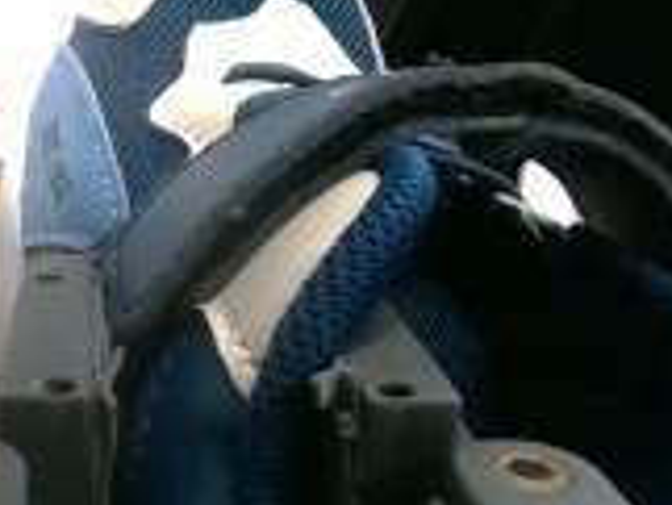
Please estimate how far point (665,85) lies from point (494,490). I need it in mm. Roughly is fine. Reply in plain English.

Roughly 1425 millimeters.

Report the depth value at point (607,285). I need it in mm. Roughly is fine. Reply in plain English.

Point (607,285) sits about 117 millimeters away.

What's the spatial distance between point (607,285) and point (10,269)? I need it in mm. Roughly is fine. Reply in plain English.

Roughly 87 millimeters.

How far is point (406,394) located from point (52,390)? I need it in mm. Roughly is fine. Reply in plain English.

33 millimeters or so.

